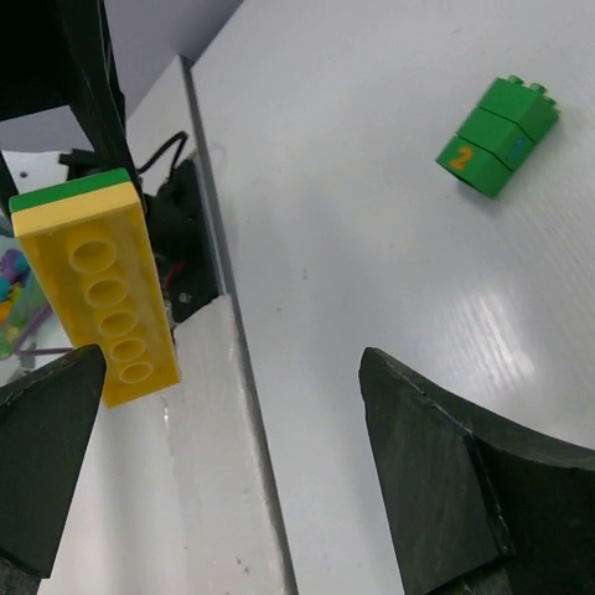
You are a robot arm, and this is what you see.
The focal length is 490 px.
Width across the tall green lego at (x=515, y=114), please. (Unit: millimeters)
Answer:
42 mm
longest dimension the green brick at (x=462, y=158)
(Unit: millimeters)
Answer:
43 mm
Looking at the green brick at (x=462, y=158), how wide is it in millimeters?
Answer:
21 mm
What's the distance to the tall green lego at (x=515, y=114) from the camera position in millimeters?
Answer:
271 mm
